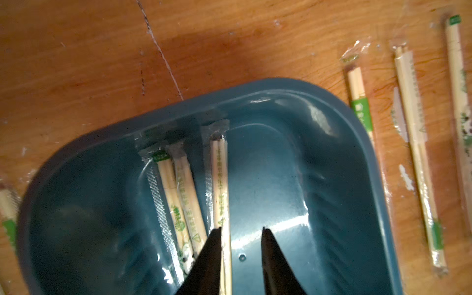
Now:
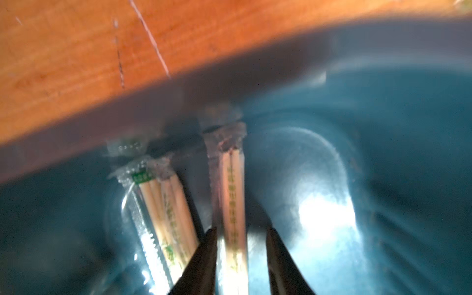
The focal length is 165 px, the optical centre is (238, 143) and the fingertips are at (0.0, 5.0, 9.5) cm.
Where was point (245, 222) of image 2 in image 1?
[227, 187]
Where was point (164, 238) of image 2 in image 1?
[173, 202]
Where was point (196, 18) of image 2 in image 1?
[198, 54]
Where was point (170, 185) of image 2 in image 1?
[181, 163]
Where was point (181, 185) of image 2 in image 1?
[188, 163]
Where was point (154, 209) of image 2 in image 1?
[167, 180]
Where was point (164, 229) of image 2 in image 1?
[174, 195]
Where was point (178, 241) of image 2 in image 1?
[184, 202]
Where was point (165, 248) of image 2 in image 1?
[173, 210]
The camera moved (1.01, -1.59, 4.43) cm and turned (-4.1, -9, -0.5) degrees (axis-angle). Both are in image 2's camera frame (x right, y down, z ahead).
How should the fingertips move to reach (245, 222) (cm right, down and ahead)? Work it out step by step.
Same point in image 1: (227, 187)
Lens distortion: small
Corrected for the turn = (227, 187) rotated by (4.1, 9, 0.5) degrees = (253, 175)
Disparity in y = 175 - 222 = -47 px
Pixels from centre = 175 - 143 = 32 px
Depth = (focal length * move down - pixels from centre * move ahead) / disparity = (165 * (-1.59) - 32 * 4.43) / (-47) = (-262.35 - 141.76) / (-47) = -404.11 / (-47) = 8.6 cm
Right of the camera ~ 0.4 cm
Down from the camera ~ 3.8 cm
From the fingertips = (right, down, depth) - fingertips = (0.4, 3.8, 8.6) - (0.0, 5.0, 9.5) = (0.4, -1.2, -0.9) cm
Between the fingers? maybe
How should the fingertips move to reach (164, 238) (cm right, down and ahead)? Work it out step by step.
Same point in image 1: (173, 202)
Lens distortion: small
Corrected for the turn = (173, 202) rotated by (4.1, 9, 0.5) degrees = (202, 186)
Disparity in y = 186 - 238 = -52 px
Pixels from centre = 186 - 143 = 43 px
Depth = (focal length * move down - pixels from centre * move ahead) / disparity = (165 * (-1.59) - 43 * 4.43) / (-52) = (-262.35 - 190.49) / (-52) = -452.84 / (-52) = 8.7 cm
Right of the camera ~ -3.9 cm
Down from the camera ~ 4.7 cm
From the fingertips = (right, down, depth) - fingertips = (-3.9, 4.7, 8.7) - (0.0, 5.0, 9.5) = (-3.9, -0.3, -0.8) cm
Between the fingers? maybe
